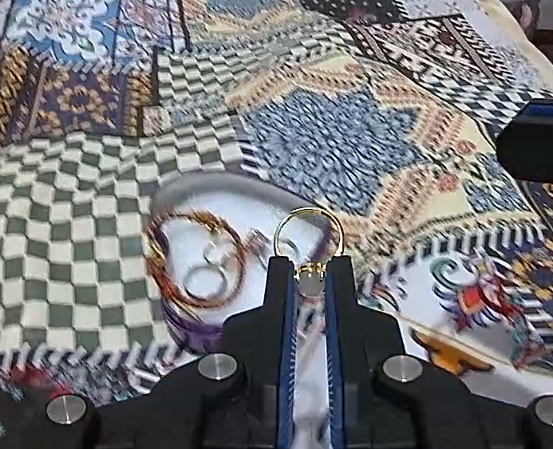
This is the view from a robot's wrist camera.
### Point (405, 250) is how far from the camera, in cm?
25.9 cm

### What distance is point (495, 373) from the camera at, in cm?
20.4 cm

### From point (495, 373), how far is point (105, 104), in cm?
37.3 cm

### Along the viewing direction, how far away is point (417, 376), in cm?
8.0 cm

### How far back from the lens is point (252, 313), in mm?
102 mm

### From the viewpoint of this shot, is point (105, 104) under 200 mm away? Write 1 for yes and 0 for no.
0

